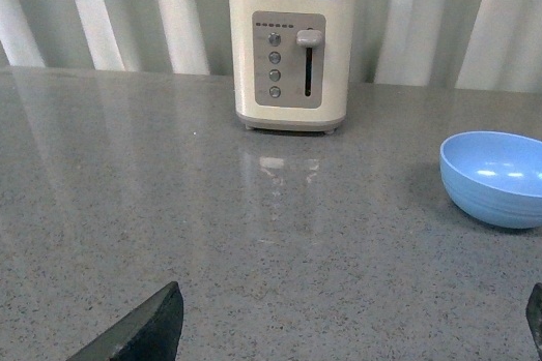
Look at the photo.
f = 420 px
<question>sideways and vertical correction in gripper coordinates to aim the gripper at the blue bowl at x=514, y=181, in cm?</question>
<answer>right 20.4 cm, down 12.0 cm</answer>
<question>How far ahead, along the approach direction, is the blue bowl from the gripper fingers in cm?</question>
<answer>31.2 cm</answer>
